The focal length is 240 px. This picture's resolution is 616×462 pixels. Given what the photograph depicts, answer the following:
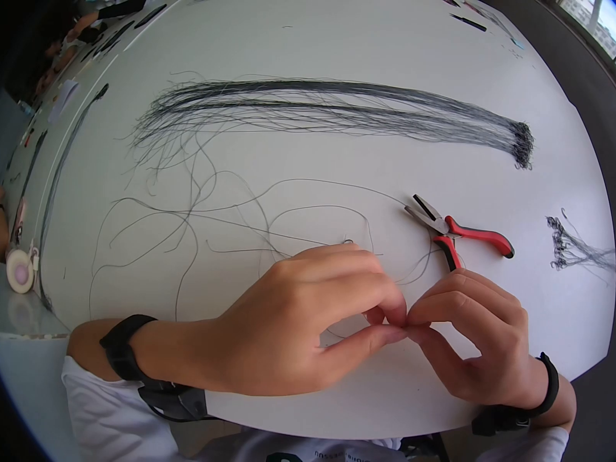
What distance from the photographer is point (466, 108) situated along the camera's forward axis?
0.21 meters

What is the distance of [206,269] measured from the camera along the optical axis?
7.52 inches

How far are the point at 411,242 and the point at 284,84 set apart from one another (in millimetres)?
215

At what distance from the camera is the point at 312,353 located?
0.331 feet

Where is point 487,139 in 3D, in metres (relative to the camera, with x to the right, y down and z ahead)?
(0.207, -0.110, 0.203)

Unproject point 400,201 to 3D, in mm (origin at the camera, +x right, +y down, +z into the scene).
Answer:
(79, -26, 191)

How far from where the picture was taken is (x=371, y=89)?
22.1cm

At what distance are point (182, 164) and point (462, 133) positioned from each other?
30.4cm

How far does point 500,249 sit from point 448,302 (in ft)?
0.44

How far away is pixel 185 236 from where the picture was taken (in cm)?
19.9

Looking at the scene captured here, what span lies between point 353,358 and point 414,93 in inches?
10.59

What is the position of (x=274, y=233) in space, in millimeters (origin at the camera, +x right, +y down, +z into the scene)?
(-27, 2, 193)

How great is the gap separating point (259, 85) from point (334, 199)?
167 mm

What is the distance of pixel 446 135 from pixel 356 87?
112mm

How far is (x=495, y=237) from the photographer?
0.17m

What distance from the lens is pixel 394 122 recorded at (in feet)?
0.69

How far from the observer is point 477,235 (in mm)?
171

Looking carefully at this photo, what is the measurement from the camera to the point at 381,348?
0.375 feet
